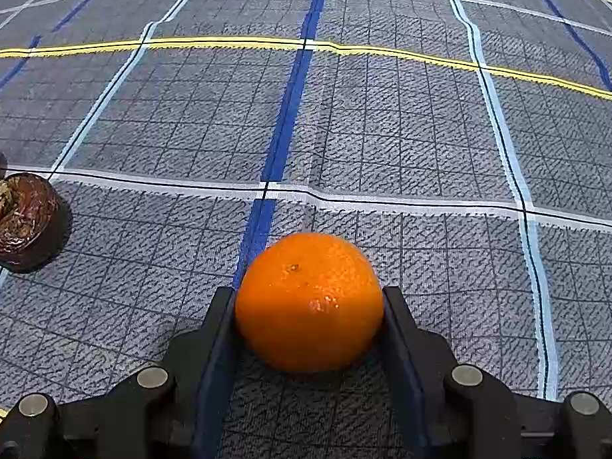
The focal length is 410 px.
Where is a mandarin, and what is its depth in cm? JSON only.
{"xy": [309, 296], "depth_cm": 9.5}
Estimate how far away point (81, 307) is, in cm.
12.6
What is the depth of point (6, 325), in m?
0.12
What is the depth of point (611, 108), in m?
0.20
